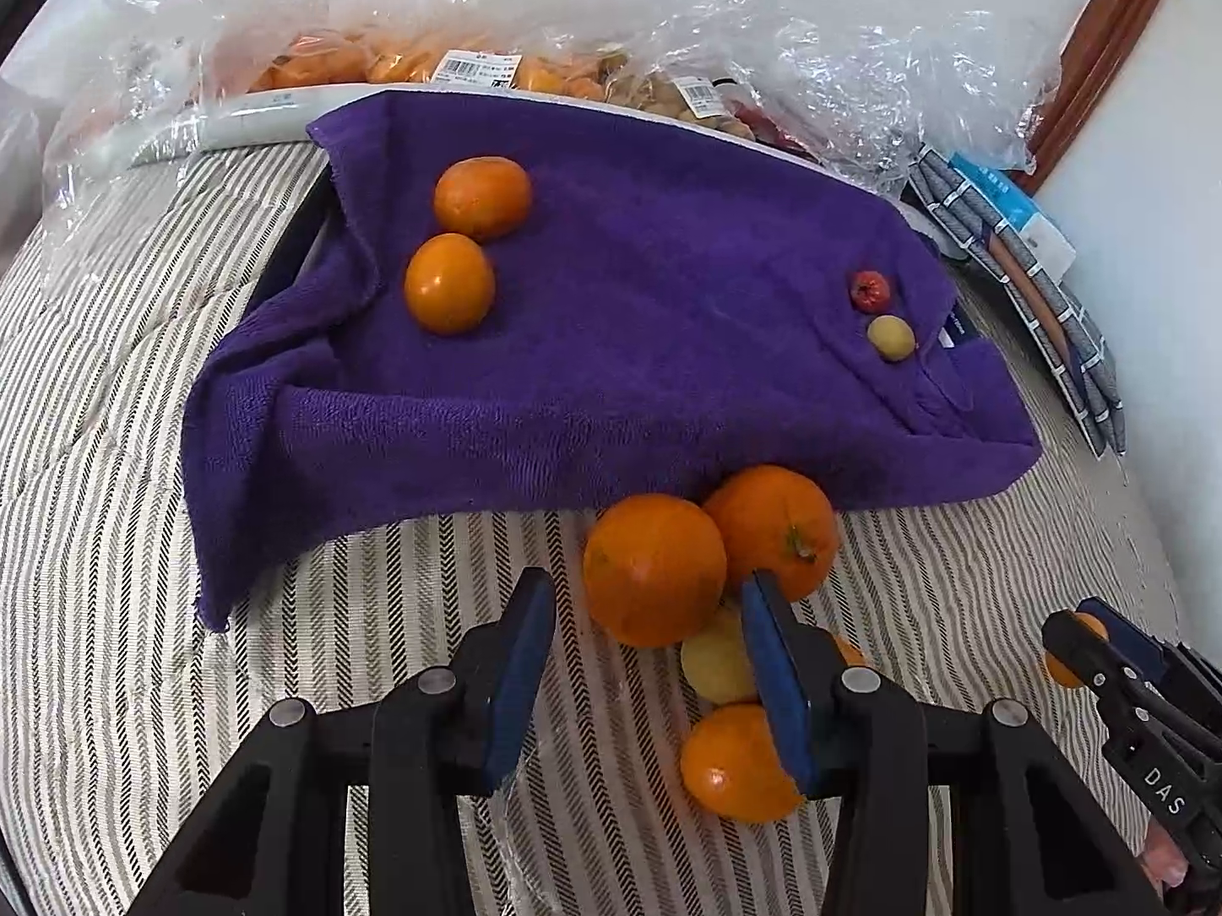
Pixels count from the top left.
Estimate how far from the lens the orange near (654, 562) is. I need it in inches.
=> The depth of the orange near (654, 562) is 4.6 inches.
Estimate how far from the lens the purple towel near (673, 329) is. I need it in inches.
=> The depth of the purple towel near (673, 329) is 8.0 inches.
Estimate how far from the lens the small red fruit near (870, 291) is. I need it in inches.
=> The depth of the small red fruit near (870, 291) is 9.9 inches.
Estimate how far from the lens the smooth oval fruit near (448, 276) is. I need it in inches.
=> The depth of the smooth oval fruit near (448, 276) is 6.0 inches.
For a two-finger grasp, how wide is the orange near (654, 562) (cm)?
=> To grasp the orange near (654, 562), the gripper must open about 3.5 centimetres.
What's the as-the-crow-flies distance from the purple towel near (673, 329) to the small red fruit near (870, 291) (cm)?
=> The actual distance between the purple towel near (673, 329) and the small red fruit near (870, 291) is close to 12.6 centimetres.
